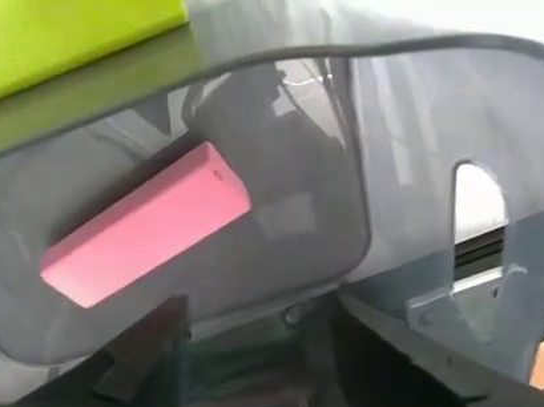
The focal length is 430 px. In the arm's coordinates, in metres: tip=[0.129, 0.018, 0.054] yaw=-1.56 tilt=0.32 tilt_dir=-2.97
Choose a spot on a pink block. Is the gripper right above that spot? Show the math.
Pink block: at (184, 205)
Where the gripper would land: (244, 200)
Offset right in the image ~ -0.020 m
Offset up in the image ~ 0.001 m
Image right, in the arm's axes = (cos(yaw), sin(yaw)) = (cos(-1.56), sin(-1.56)) = (0.011, -1.000)
Image up, in the arm's axes = (-sin(yaw), cos(yaw)) = (1.000, 0.011)
Move = offset right * image right + offset up * image up = -0.020 * (0.011, -1.000) + 0.001 * (1.000, 0.011) = (0.001, 0.020) m
New position = tip + move = (0.129, 0.018) + (0.001, 0.020) = (0.130, 0.038) m
Length of the move = sqrt(0.001**2 + 0.020**2) = 0.02002 m
Lined up (within 0.02 m)? 0.02002 >= 0.02, so no
